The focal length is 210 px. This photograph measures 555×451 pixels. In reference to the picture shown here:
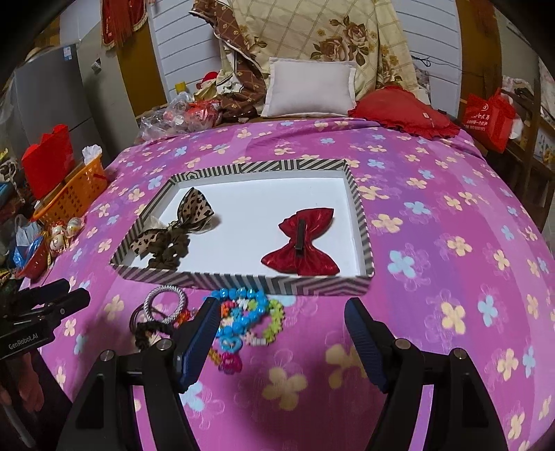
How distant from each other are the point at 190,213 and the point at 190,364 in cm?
24.1

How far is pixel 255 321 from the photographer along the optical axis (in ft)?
0.604

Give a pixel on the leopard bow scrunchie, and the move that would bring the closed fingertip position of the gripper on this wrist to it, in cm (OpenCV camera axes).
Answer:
[173,232], offset (-14.9, -5.6, 14.4)

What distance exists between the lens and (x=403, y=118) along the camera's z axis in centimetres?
50.9

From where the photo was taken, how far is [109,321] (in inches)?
8.17

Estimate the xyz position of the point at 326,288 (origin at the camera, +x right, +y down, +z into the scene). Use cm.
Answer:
(4.3, 3.8, 19.0)

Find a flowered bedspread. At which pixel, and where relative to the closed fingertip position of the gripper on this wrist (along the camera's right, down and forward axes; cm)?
(451, 278), offset (20.2, 0.1, 6.2)

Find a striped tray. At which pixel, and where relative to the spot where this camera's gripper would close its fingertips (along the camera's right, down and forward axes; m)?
(361, 222), offset (0.090, -0.064, 0.096)

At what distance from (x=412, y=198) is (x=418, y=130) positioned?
1.313ft

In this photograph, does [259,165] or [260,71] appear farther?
[260,71]

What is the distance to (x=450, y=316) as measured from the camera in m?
0.162

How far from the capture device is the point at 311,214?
0.259m

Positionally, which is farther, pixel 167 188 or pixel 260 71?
pixel 260 71

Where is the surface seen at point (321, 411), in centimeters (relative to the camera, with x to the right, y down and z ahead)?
(3.4, 13.3, 13.3)

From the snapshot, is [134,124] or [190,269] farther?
[134,124]

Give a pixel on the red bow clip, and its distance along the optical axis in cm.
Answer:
[302, 243], 22.9 cm

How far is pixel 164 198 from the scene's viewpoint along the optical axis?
34.7 centimetres

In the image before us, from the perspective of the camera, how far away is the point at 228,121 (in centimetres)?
83.8

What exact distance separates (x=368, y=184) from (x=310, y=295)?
0.746 feet

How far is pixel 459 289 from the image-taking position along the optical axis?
17.9 centimetres

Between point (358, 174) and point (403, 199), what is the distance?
9.6 cm
